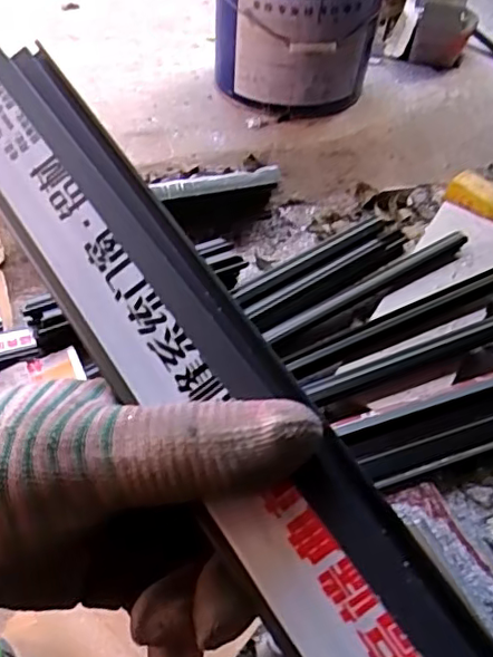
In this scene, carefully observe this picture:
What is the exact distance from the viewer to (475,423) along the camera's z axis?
0.795 metres

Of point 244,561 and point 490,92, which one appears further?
point 490,92

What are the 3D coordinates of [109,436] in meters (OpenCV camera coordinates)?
(-0.039, 0.031, 0.180)

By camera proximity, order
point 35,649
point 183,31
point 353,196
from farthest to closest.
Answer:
point 183,31 → point 353,196 → point 35,649

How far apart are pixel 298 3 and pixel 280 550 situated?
96.1 centimetres

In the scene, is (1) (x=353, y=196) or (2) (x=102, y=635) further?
(1) (x=353, y=196)

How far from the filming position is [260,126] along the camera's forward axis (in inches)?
42.25

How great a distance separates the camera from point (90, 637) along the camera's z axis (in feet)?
1.992

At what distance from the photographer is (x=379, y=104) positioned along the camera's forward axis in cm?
114.0

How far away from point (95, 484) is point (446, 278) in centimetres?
86.6

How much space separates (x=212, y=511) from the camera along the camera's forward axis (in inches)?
7.42

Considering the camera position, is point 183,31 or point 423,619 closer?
point 423,619

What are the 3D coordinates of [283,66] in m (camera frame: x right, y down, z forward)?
(0.057, -0.416, 1.041)

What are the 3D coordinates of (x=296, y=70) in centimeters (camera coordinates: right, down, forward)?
(7.7, -41.0, 104.5)

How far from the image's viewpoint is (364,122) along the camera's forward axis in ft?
3.617

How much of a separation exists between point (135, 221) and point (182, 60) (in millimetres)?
1117

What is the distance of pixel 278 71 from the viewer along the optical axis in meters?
1.049

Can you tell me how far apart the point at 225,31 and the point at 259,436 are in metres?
1.023

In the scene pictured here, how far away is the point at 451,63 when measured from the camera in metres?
1.258

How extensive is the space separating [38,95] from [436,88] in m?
1.077

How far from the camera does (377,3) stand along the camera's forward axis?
3.346 feet

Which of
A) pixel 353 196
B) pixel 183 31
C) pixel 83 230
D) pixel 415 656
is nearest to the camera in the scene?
pixel 415 656

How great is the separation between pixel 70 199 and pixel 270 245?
2.485ft
